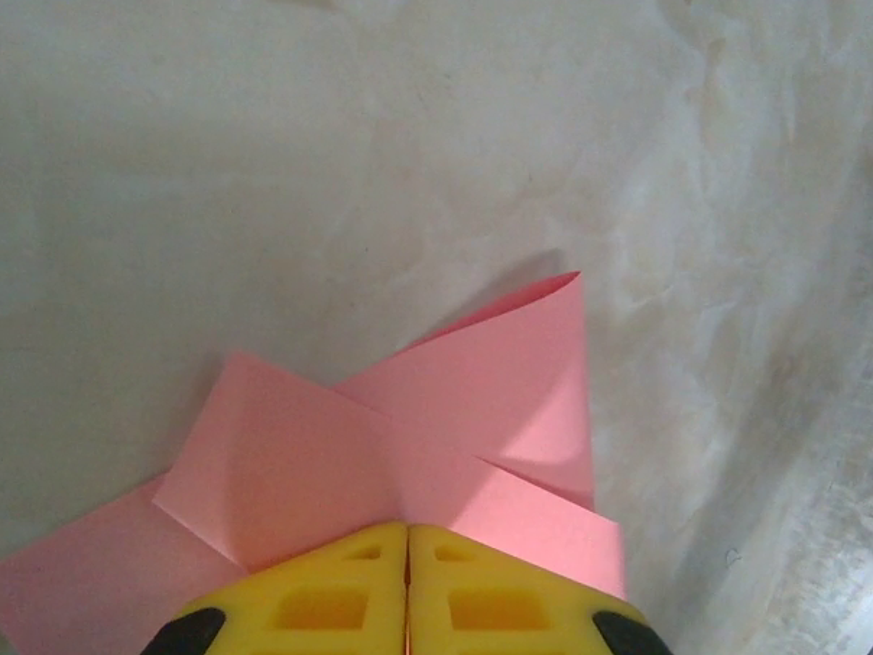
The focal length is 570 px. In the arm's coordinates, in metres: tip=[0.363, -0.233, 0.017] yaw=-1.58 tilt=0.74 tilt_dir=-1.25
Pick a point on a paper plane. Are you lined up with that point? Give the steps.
Paper plane: pixel (457, 412)
Spot straight below the gripper: (401, 546)
Error right in the image ≈ 0.010 m
Error up in the image ≈ 0.023 m
Image right, in the arm's axes = (cos(yaw), sin(yaw)) = (cos(-1.58), sin(-1.58)) = (-0.009, -1.000)
Image up, in the arm's axes = (-sin(yaw), cos(yaw)) = (1.000, -0.009)
Move = error right * image right + error up * image up = 0.010 * (-0.009, -1.000) + 0.023 * (1.000, -0.009) = (0.023, -0.010) m
Goal = tip + move = (0.363, -0.233) + (0.023, -0.010) = (0.386, -0.243) m
Distance to move = sqrt(0.023^2 + (-0.010)^2) = 0.025 m
Lined up (within 0.02 m)? 0.025 >= 0.02, so no
